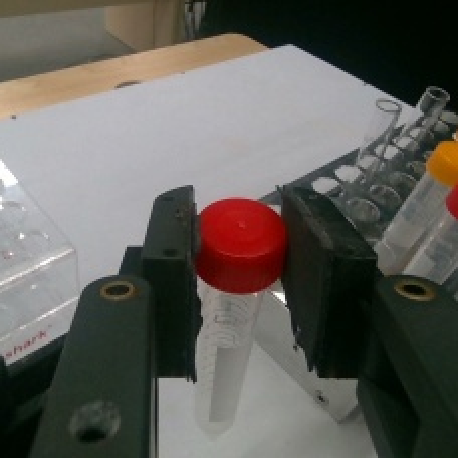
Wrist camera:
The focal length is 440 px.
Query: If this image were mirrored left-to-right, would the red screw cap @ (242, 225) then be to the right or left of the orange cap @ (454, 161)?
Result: Right.
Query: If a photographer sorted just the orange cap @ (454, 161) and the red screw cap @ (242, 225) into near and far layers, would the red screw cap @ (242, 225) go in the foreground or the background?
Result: The foreground.
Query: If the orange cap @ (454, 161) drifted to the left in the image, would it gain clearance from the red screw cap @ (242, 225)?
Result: No.
